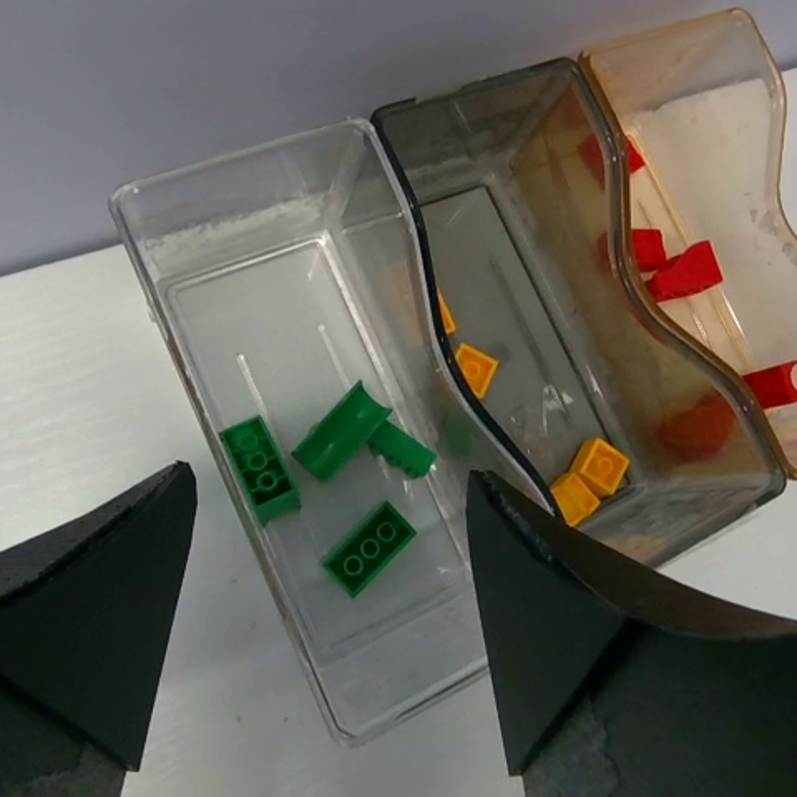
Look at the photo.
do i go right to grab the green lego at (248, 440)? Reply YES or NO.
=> NO
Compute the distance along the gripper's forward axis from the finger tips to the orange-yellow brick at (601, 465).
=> I'd say 6.1 cm.
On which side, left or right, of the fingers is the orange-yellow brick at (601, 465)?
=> Right!
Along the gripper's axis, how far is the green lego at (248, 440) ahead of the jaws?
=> 5.0 cm forward.
